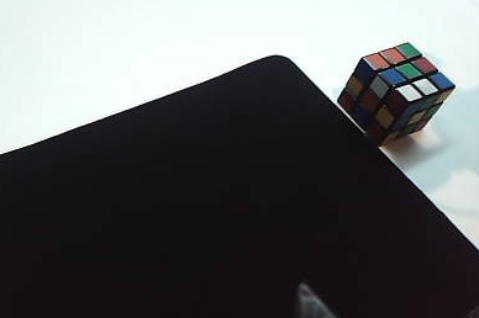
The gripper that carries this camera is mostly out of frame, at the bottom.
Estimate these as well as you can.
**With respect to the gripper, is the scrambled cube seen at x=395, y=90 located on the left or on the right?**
right

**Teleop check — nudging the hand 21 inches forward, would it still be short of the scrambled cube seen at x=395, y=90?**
nope

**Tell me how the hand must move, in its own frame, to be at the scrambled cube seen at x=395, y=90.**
right: 7.6 inches; down: 5.6 inches; forward: 13.0 inches

